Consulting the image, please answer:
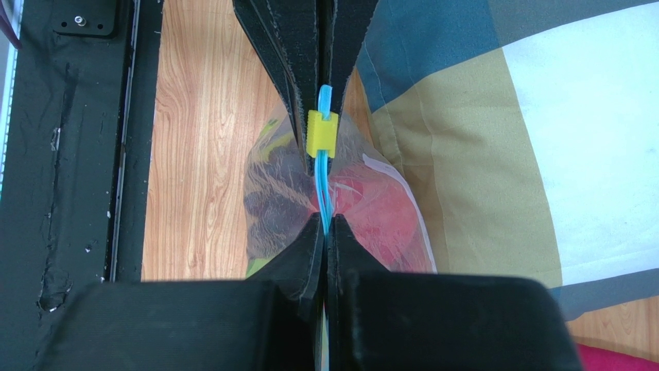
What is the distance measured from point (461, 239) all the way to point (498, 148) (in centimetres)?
8.2

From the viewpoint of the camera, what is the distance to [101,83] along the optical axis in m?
0.38

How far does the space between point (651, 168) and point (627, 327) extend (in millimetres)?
252

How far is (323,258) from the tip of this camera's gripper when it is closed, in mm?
48

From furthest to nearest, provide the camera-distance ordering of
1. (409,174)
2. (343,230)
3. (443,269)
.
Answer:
1. (409,174)
2. (443,269)
3. (343,230)

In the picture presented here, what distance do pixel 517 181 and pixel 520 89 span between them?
0.07 meters

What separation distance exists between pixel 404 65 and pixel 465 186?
123 millimetres

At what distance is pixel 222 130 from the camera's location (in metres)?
0.39

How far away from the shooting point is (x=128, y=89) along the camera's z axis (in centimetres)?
39.0

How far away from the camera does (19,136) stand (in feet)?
1.22

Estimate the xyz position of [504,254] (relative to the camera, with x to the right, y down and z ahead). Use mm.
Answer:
(145, 57, 267)

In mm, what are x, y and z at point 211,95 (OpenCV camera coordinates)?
(-133, -105, 388)

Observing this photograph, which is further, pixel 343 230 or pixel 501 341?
pixel 343 230

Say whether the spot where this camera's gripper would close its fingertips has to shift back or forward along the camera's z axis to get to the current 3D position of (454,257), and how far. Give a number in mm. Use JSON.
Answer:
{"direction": "forward", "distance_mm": 137}

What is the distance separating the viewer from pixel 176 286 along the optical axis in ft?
0.11

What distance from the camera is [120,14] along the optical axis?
38.9 cm

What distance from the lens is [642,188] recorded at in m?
0.24

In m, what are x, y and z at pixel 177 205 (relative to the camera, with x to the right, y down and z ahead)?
(-0.167, 0.024, 0.376)

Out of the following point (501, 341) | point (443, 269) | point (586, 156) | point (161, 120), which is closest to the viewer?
point (501, 341)

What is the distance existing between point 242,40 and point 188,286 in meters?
0.41

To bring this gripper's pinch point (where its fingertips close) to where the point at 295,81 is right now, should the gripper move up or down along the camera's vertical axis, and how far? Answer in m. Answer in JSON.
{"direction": "up", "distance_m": 0.049}

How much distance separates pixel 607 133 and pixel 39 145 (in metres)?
0.55

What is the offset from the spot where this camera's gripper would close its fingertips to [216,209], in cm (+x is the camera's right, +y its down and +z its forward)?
(-12.3, 1.2, 22.7)

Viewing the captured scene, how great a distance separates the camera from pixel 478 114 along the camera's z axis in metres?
0.27

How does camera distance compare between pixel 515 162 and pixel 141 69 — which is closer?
pixel 515 162

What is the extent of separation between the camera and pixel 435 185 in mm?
295

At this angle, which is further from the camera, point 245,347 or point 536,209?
point 536,209
